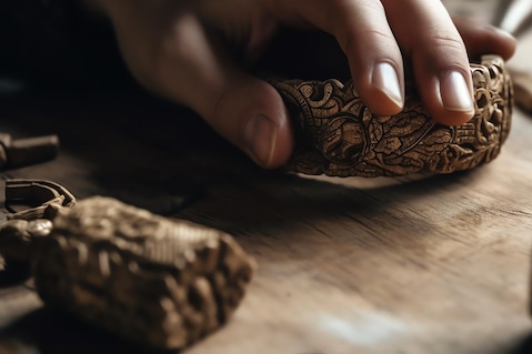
**Question:** The carved wooden piece at [395, 135]: less than 90 cm from camera?
[A] No
[B] Yes
**Answer:** B

**Question:** Of pixel [452, 255] and pixel [67, 99], which sits deeper in the scene?
[A] pixel [452, 255]
[B] pixel [67, 99]
**Answer:** B

**Question:** how far is it the carved wooden piece at [395, 135] to pixel [258, 231]
[A] 5.5 cm
[B] 10.0 cm
**Answer:** A

**Question:** Distance of pixel [219, 222] from the lens?
[A] 44.2 cm
[B] 21.1 cm
[C] 10.1 cm
**Answer:** A

**Question:** How much distance separates the camera from pixel [258, 231]?
[A] 25.3 cm
[B] 75.2 cm
[C] 43.6 cm
[D] 14.6 cm
**Answer:** C

